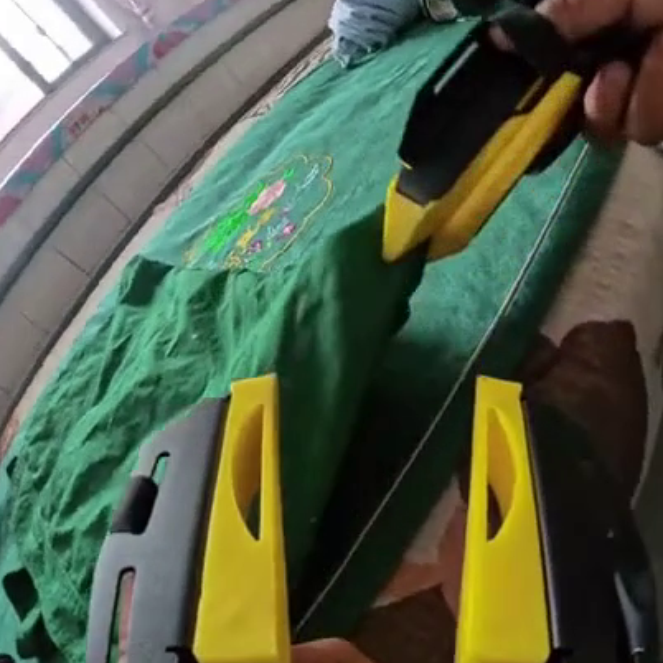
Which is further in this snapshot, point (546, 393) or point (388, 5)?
point (388, 5)

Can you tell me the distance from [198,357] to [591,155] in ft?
1.596

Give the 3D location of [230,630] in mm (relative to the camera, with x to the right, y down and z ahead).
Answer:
(-17, 46, 62)

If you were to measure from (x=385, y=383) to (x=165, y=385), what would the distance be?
11.68 inches

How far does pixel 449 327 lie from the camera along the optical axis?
0.394 metres

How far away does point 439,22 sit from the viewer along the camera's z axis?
96.2 centimetres

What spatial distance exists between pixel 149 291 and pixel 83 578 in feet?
1.764

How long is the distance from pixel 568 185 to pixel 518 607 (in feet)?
1.416

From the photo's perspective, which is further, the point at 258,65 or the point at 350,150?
the point at 258,65

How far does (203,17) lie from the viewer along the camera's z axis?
1.870 m

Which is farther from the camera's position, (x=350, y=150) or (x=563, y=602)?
(x=350, y=150)

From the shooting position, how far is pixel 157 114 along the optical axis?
73.39 inches

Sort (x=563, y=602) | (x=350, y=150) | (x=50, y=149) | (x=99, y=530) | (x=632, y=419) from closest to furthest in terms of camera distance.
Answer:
(x=563, y=602) → (x=632, y=419) → (x=99, y=530) → (x=350, y=150) → (x=50, y=149)

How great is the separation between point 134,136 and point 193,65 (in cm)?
43.4

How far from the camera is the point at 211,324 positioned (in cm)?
57.0

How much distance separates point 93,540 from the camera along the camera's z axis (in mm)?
452

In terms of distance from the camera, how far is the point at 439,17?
0.936 metres

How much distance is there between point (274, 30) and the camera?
2.122 metres

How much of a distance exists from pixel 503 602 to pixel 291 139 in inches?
39.80

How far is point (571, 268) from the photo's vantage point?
0.367 m

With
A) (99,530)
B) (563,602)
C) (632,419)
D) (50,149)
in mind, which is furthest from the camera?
(50,149)

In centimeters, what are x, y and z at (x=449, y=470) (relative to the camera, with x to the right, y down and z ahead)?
(8.2, 9.7, 30.7)

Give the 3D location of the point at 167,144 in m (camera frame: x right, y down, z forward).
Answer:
(-0.728, -0.831, 1.923)
